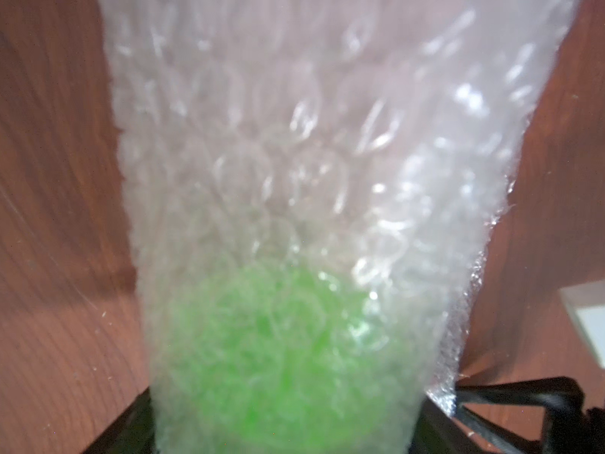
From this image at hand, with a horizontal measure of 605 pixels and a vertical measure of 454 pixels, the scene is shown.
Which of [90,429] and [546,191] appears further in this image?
[546,191]

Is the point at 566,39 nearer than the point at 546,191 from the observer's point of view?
Yes

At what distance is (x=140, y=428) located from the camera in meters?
0.06

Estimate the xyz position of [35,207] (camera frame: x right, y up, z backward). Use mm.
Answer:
(-105, 7, -91)

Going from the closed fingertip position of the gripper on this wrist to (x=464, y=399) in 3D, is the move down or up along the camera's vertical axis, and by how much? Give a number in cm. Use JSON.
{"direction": "down", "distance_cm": 6.9}

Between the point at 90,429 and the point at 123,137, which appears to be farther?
the point at 90,429

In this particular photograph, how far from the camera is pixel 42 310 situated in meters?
0.10

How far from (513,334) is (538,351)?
0.04 metres

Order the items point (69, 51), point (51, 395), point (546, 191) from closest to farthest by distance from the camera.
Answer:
point (69, 51) < point (51, 395) < point (546, 191)

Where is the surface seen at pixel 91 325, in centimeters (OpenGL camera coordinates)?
(-9.7, -4.2, -10.8)

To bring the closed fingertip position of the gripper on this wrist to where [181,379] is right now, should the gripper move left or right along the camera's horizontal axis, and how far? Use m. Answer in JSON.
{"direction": "left", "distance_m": 0.032}

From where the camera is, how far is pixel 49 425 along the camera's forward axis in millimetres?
112

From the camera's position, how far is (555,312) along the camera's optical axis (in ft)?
0.71

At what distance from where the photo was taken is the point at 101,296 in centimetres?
10.7

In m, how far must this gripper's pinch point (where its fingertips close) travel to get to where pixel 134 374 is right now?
0.08

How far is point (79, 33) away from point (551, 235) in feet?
0.93

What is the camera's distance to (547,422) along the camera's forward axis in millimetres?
172

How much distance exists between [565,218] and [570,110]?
0.07 meters

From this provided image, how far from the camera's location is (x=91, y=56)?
8.7 centimetres

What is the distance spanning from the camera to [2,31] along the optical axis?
78mm

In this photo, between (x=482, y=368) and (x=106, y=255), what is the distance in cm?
26.4

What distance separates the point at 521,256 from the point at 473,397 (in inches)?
4.01

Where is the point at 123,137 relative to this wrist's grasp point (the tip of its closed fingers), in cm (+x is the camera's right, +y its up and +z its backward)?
(-6.4, 8.5, -0.1)

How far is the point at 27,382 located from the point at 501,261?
0.28 meters

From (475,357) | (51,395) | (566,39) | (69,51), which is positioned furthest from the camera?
(475,357)

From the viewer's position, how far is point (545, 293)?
8.17 inches

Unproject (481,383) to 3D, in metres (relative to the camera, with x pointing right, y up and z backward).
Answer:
(0.142, -0.117, -0.212)
